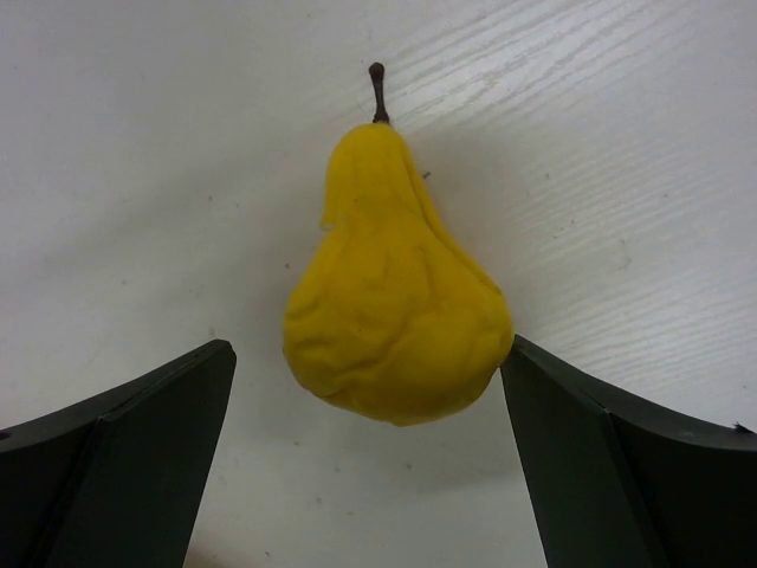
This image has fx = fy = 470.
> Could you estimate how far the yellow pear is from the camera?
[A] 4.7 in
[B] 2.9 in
A
